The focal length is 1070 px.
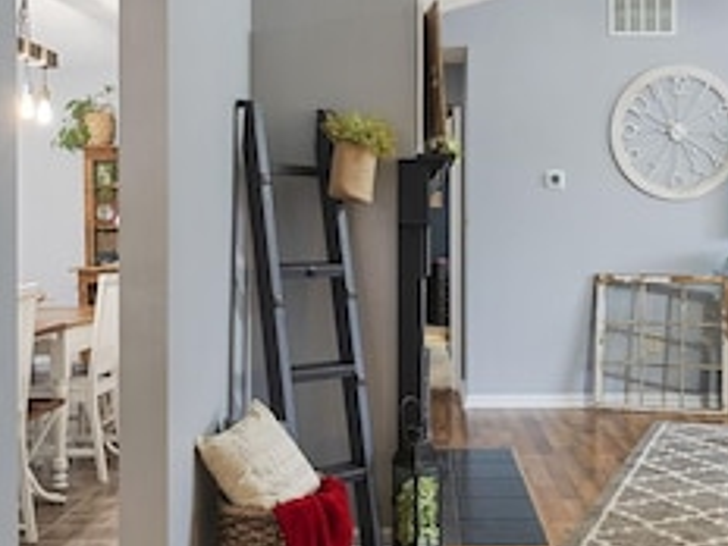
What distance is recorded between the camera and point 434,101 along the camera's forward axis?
439 cm

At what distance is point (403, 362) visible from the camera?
383cm

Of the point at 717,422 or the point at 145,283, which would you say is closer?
the point at 145,283

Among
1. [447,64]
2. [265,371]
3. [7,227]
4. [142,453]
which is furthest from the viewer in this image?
[447,64]

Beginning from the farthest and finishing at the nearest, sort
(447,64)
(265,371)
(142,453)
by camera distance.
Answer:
(447,64) > (265,371) > (142,453)

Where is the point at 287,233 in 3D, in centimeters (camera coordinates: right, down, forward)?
(-27, -14, 383)

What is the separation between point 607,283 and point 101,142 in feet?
11.2

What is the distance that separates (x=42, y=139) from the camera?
782 centimetres

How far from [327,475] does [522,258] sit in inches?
142

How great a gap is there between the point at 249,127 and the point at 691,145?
13.7ft

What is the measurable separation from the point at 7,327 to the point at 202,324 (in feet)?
4.42

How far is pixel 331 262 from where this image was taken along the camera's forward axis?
372 centimetres

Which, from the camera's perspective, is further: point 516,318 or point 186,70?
point 516,318

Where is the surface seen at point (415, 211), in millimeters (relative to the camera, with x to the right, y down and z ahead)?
(187, -218, 3756)

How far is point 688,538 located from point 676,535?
0.18 ft

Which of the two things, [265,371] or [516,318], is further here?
[516,318]

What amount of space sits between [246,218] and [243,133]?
27 cm

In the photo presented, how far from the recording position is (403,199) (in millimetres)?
3778

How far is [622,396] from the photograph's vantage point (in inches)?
268

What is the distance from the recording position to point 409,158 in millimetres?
3754

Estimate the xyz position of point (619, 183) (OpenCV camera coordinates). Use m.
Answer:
(1.66, -0.58, 6.82)

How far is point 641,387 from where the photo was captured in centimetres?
679

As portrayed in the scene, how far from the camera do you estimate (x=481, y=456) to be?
5.49m
